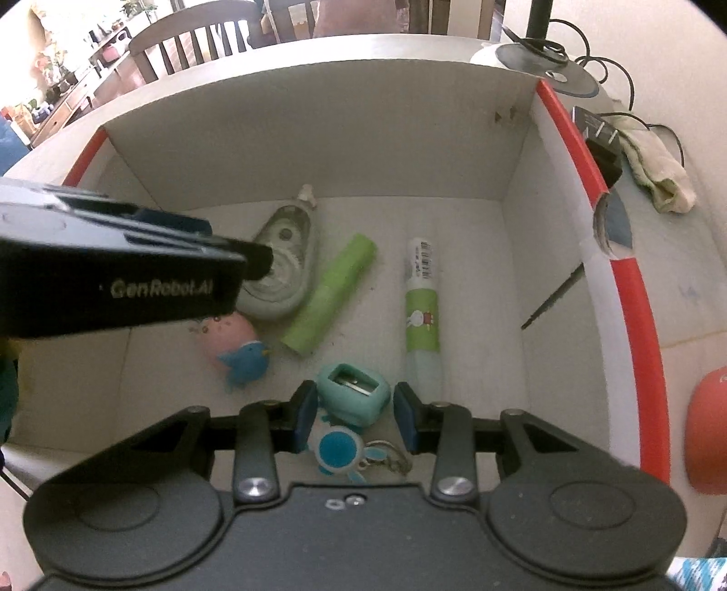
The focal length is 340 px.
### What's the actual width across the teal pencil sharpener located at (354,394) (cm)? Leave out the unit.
3.5

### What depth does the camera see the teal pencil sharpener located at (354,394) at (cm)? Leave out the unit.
15.5

